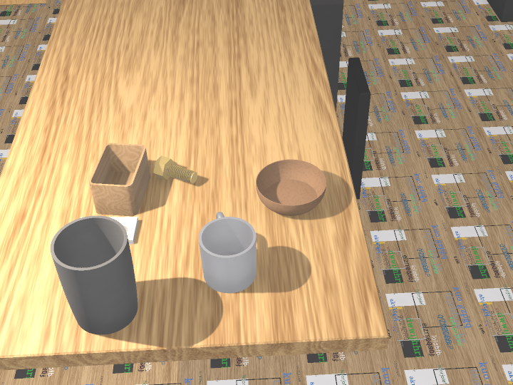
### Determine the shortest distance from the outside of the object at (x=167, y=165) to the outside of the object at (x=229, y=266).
11.9 cm

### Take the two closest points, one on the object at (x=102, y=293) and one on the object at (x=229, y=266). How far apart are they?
8.9 cm

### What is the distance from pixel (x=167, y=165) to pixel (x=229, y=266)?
26.4 cm

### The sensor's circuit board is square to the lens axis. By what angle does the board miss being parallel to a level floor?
48 deg

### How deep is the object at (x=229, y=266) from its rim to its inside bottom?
6.4 cm

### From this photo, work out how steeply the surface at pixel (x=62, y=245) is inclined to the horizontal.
90 deg

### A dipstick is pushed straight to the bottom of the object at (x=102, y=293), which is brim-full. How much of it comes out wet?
11.9 cm

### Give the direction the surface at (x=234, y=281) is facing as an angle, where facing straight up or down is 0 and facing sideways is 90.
89 deg

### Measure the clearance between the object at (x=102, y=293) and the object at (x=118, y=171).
13.2 cm

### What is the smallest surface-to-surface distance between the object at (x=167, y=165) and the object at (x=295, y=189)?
9.9 cm

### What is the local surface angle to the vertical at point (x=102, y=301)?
2 deg

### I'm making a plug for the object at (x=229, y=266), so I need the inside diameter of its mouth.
6.7 cm

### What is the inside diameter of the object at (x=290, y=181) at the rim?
10.3 cm

